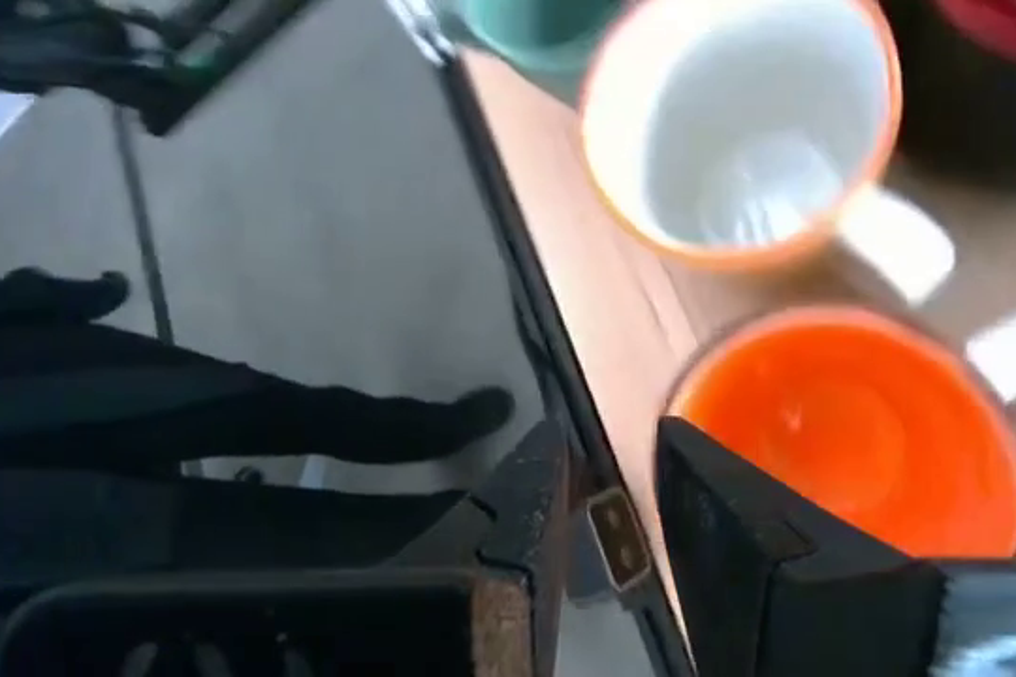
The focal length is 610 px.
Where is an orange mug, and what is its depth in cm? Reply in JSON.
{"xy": [740, 96], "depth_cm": 19.0}
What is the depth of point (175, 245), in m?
1.771
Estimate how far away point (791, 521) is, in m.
0.068
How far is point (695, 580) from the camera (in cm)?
8.3
